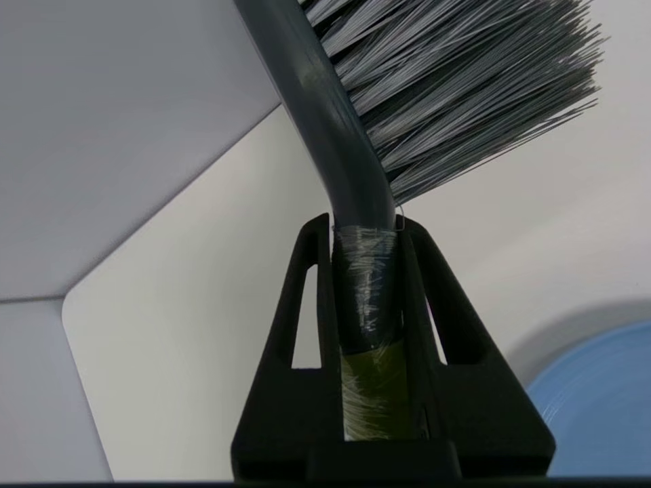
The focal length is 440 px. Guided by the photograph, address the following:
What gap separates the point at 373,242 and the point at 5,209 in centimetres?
33.8

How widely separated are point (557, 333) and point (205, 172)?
0.299 metres

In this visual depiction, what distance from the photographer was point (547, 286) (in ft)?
0.823

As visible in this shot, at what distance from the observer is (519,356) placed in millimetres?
256

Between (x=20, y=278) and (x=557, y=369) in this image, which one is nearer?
(x=557, y=369)

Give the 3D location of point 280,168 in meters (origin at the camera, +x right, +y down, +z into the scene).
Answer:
(-0.036, -0.060, 0.348)

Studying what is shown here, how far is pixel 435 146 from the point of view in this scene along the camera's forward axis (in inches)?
4.68

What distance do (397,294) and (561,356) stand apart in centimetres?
16.3

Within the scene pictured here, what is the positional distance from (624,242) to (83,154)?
35.6cm

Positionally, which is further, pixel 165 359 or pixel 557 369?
pixel 165 359

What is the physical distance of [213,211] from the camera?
1.245ft

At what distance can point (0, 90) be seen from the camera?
0.254 m

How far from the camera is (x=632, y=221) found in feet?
0.765

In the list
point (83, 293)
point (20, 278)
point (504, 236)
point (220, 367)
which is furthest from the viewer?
point (83, 293)

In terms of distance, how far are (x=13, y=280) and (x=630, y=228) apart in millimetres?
489

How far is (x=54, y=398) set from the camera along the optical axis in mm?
418

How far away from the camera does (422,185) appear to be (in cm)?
12.3

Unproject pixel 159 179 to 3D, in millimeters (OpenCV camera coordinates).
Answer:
(-142, -55, 377)

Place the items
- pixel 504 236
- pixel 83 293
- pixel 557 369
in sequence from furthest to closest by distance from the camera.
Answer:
pixel 83 293 → pixel 504 236 → pixel 557 369

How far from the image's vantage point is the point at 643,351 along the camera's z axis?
21.7 centimetres

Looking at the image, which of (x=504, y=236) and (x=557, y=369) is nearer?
(x=557, y=369)

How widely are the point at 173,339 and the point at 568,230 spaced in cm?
32.6

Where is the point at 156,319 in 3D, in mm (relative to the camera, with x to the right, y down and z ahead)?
(-157, 70, 406)
